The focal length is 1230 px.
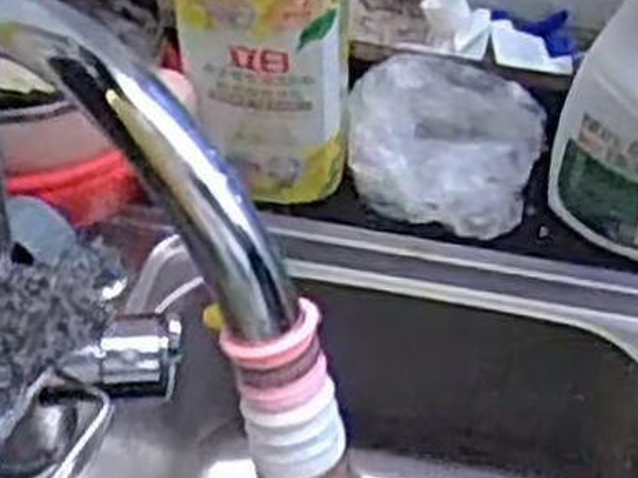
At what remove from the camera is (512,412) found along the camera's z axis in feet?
2.62

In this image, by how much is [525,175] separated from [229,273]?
44.0cm

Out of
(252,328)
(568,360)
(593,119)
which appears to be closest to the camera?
(252,328)

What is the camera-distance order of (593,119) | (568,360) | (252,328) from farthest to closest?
1. (568,360)
2. (593,119)
3. (252,328)

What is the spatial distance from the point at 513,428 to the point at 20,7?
507 millimetres

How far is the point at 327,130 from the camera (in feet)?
2.42

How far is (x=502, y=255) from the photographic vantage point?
738 millimetres

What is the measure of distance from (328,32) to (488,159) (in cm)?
16.2

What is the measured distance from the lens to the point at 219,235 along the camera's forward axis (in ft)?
1.22

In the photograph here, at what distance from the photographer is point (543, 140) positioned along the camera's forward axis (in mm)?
778

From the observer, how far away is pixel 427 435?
832mm

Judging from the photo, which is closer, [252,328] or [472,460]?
[252,328]

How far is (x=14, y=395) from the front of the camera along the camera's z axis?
49.9cm

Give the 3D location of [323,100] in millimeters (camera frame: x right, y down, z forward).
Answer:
(3, -80, 717)

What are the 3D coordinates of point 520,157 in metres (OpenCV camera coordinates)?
(0.129, -0.052, 0.783)

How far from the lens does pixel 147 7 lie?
751mm

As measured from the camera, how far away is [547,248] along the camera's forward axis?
29.59 inches

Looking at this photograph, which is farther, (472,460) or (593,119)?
(472,460)

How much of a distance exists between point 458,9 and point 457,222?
18.7 cm

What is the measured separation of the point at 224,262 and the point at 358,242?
1.235ft

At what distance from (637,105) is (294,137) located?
20.1 cm

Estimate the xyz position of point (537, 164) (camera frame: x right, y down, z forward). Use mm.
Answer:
(140, -48, 782)
